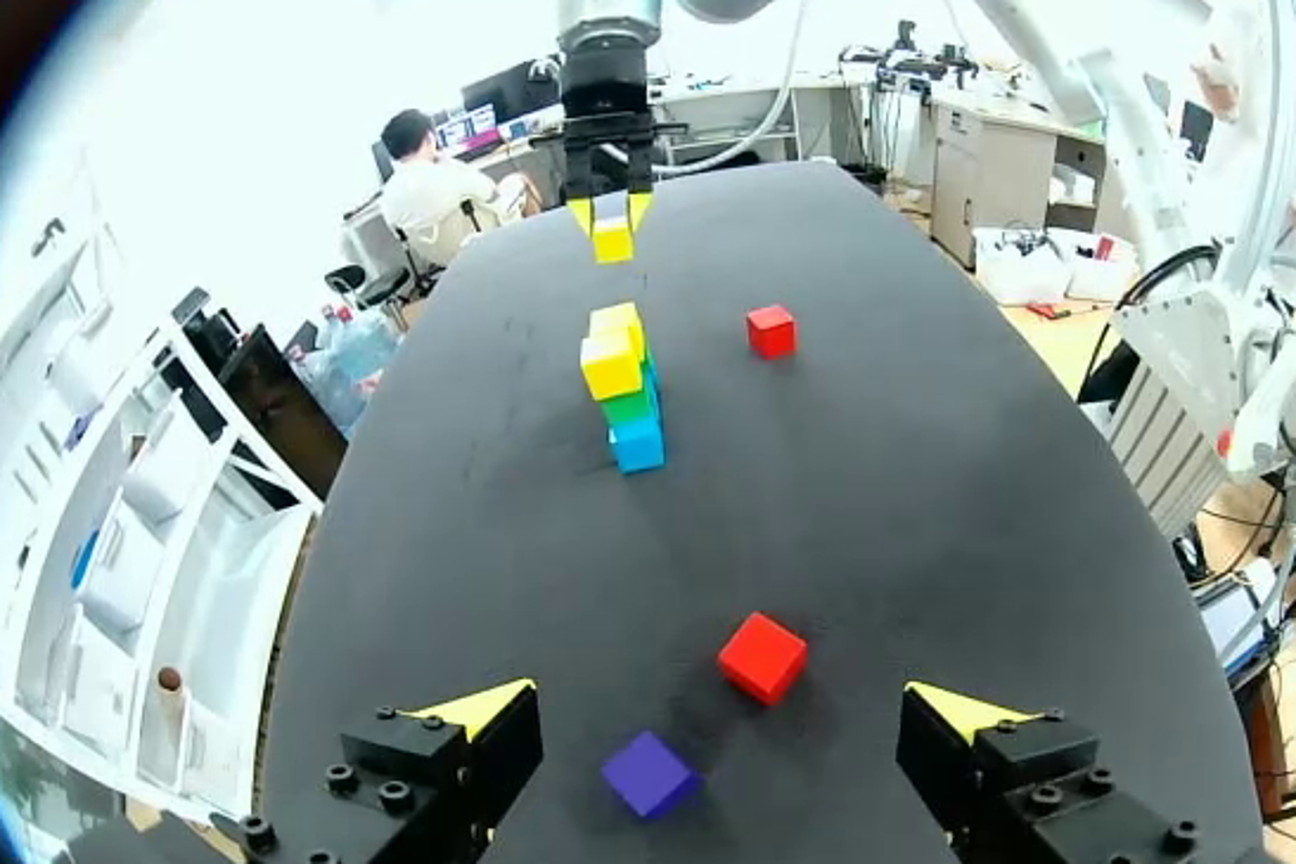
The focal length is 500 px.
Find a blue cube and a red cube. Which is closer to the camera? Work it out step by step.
Blue cube: at (633, 439), depth ≈ 31.9 cm
Red cube: at (766, 652), depth ≈ 22.6 cm
Depths: 22.6 < 31.9
Closer: red cube
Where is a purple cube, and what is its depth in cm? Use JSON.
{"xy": [650, 775], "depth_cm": 19.6}
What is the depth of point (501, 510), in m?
0.340
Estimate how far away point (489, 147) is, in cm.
195.6
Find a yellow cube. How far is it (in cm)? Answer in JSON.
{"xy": [607, 356], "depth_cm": 28.1}
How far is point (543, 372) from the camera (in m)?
0.433
